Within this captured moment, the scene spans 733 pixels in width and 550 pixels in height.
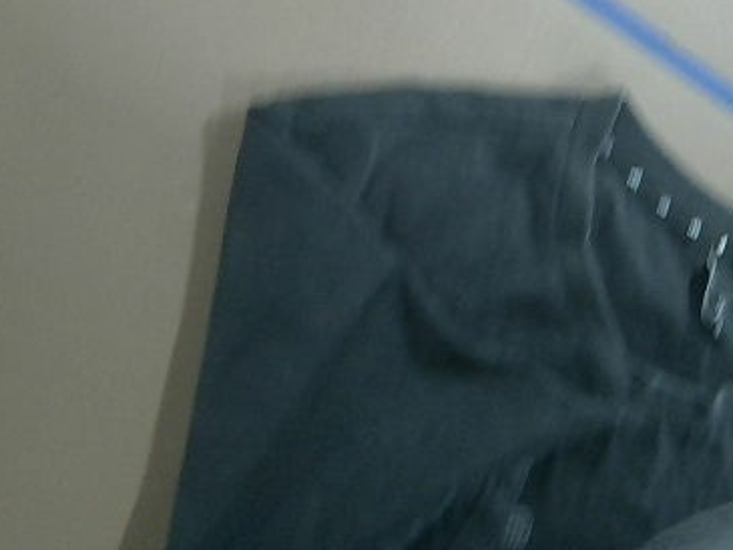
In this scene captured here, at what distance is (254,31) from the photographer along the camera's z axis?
317mm

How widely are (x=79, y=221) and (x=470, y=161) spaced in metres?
0.143

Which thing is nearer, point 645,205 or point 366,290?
point 366,290

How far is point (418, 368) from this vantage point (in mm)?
350

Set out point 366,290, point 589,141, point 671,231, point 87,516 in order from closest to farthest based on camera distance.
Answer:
point 87,516, point 366,290, point 589,141, point 671,231

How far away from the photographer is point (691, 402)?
417 mm

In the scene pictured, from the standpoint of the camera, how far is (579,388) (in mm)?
380

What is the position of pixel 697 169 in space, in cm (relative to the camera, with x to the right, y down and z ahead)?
(14.9, -4.7, 40.9)

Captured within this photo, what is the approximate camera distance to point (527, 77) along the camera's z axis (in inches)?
14.38

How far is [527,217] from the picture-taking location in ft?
1.206

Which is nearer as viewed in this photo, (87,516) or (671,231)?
(87,516)

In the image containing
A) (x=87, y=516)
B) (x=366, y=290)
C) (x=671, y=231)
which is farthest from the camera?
(x=671, y=231)

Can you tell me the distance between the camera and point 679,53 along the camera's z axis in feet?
1.298

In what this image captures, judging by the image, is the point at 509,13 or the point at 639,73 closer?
the point at 509,13

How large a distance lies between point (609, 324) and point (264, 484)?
0.157 metres

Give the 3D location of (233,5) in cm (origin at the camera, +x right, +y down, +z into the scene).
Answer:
(-4.4, -9.0, 31.3)

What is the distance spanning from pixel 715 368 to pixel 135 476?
259 millimetres

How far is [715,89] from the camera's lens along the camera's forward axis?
407 mm

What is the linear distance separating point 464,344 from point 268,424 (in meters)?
0.080

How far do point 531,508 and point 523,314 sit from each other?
79 millimetres

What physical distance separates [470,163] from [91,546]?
0.189m

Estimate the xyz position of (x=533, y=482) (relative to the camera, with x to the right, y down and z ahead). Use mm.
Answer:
(67, 84, 376)

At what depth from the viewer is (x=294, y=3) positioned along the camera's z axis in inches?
12.65
